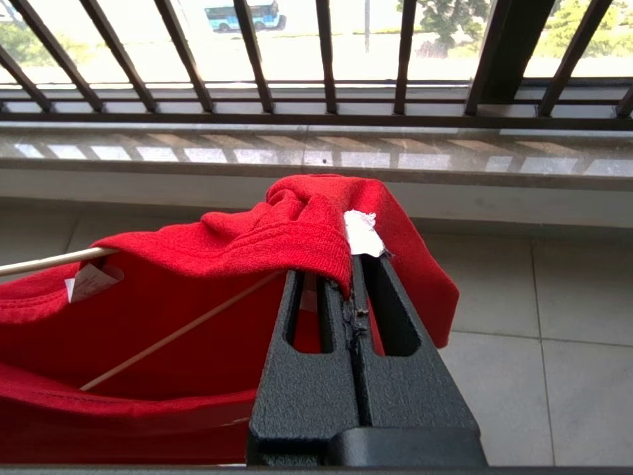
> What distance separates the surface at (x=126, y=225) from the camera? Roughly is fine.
It's roughly 49 in from the lens.
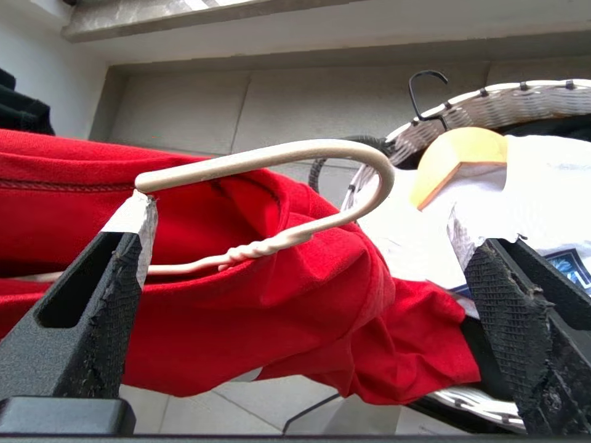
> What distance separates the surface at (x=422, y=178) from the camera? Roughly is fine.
It's roughly 20 in from the lens.
